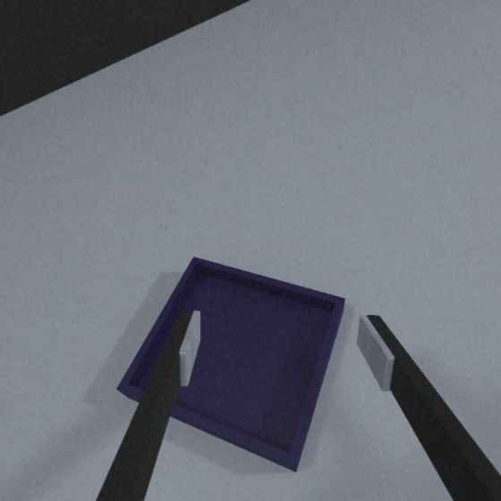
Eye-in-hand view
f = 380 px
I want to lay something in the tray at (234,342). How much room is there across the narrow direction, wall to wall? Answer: 69 millimetres
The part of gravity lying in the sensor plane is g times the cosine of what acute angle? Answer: 53°
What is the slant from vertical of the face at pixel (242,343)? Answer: 90°
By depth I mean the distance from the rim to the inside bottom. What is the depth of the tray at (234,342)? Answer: 11 millimetres
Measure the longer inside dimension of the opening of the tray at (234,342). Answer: 76 millimetres
